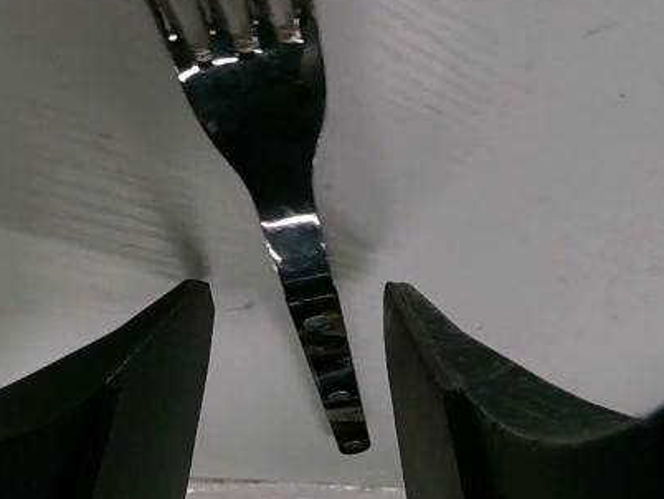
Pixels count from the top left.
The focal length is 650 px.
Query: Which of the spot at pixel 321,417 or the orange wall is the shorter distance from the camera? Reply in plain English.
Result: I don't see an orange wall.
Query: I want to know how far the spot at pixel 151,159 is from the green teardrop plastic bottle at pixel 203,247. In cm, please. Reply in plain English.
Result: I don't see any green teardrop plastic bottle in this image.
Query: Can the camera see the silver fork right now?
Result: yes
